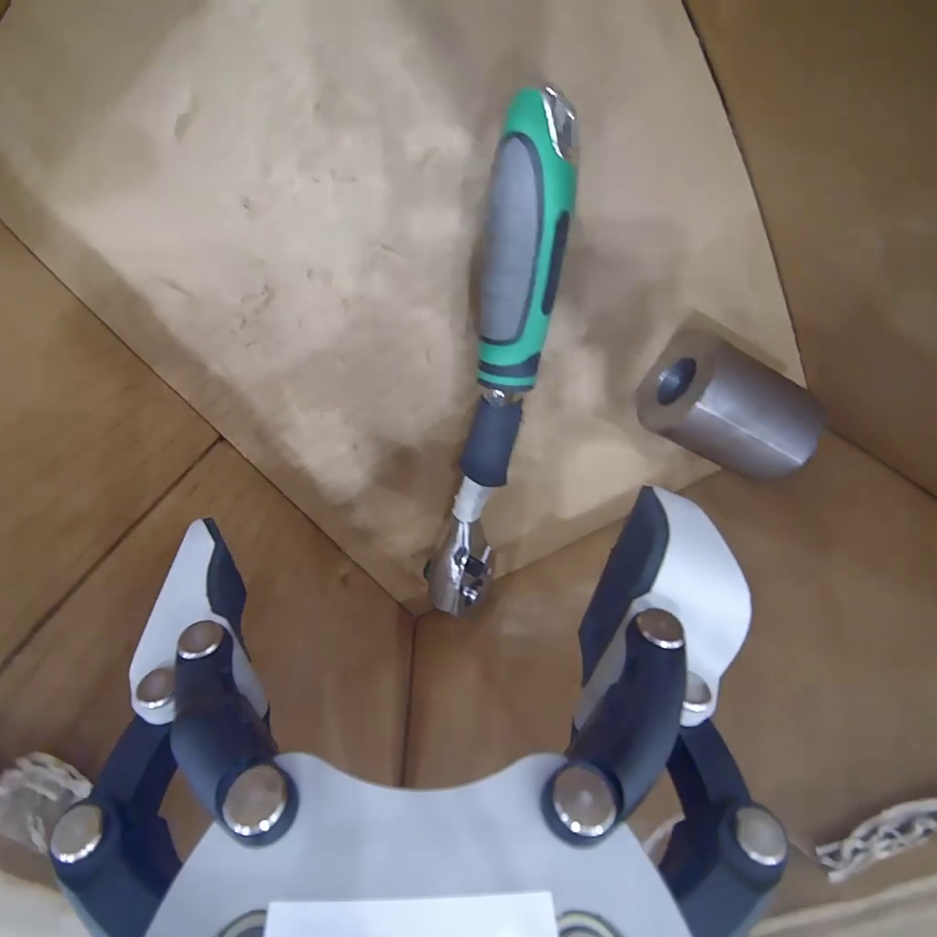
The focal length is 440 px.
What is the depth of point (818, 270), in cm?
13.1
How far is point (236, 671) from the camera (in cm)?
8.4
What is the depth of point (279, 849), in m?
0.06
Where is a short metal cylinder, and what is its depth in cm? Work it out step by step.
Position in the image: (732, 415)
Edge pixels: (654, 366), (811, 456)
Span in pixels = sqrt((811 - 654)**2 + (456 - 366)**2) = 181 px
Physical span ~ 6.5 cm
Distance from the camera = focal length * physical span / span in pixels = 440 * 6.5 / 181 = 15.8 cm
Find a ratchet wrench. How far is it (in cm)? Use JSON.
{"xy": [512, 273], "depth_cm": 13.6}
